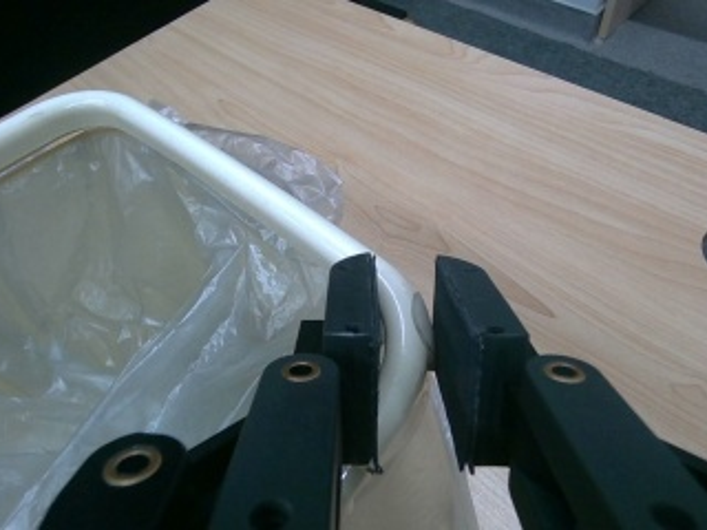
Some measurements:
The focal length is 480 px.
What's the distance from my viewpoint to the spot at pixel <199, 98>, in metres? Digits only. 0.423
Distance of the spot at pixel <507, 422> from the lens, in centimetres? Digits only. 7.6
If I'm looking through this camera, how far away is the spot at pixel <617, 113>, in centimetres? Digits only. 34.4
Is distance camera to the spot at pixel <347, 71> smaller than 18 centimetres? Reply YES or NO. NO.
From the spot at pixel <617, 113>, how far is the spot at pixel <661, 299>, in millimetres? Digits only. 156
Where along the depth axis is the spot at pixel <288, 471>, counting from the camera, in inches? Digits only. 2.0
